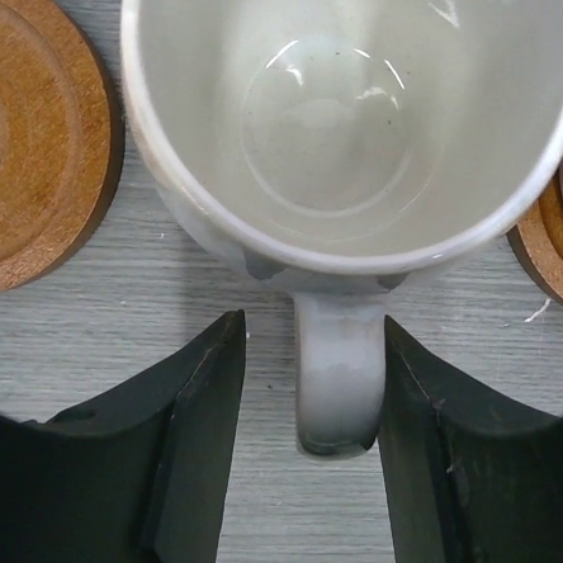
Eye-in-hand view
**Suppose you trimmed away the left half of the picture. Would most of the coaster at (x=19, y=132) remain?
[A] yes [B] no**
[B]

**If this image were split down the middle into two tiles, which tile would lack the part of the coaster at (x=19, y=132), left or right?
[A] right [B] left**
[A]

